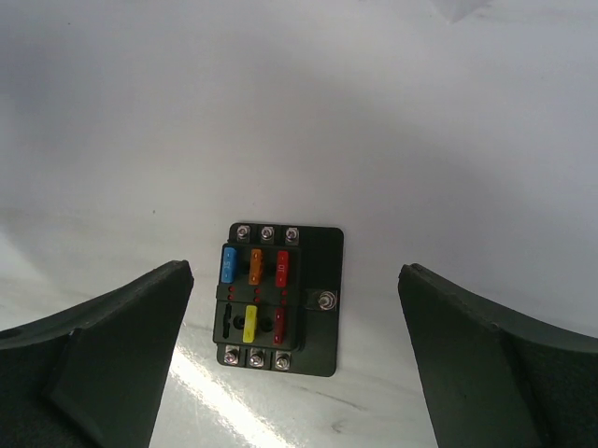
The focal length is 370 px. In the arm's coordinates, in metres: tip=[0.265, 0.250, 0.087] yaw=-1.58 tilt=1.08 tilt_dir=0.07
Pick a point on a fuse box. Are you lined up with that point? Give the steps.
Fuse box: at (281, 271)
Spot straight below the gripper: (307, 279)
Gap right in the image ~ -0.011 m
Gap up in the image ~ 0.003 m
Image right, in the arm's axes = (cos(yaw), sin(yaw)) = (cos(-1.58), sin(-1.58)) = (-0.009, -1.000)
Image up, in the arm's axes = (-sin(yaw), cos(yaw)) = (1.000, -0.009)
Move = gap right * image right + gap up * image up = -0.011 * (-0.009, -1.000) + 0.003 * (1.000, -0.009) = (0.003, 0.011) m
Target = tip + move = (0.265, 0.250) + (0.003, 0.011) = (0.268, 0.261) m
Distance to move = sqrt(0.003**2 + 0.011**2) = 0.011 m
Lined up (within 0.02 m)? 0.011 < 0.02, so yes
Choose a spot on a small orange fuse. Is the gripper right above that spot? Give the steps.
Small orange fuse: at (256, 265)
Spot straight below the gripper: (307, 279)
Gap right in the image ~ -0.025 m
Gap up in the image ~ 0.007 m
Image right, in the arm's axes = (cos(yaw), sin(yaw)) = (cos(-1.58), sin(-1.58)) = (-0.009, -1.000)
Image up, in the arm's axes = (-sin(yaw), cos(yaw)) = (1.000, -0.009)
Move = gap right * image right + gap up * image up = -0.025 * (-0.009, -1.000) + 0.007 * (1.000, -0.009) = (0.007, 0.025) m
Target = tip + move = (0.265, 0.250) + (0.007, 0.025) = (0.272, 0.275) m
Distance to move = sqrt(0.007**2 + 0.025**2) = 0.026 m
Lined up (within 0.02 m)? 0.026 >= 0.02, so no
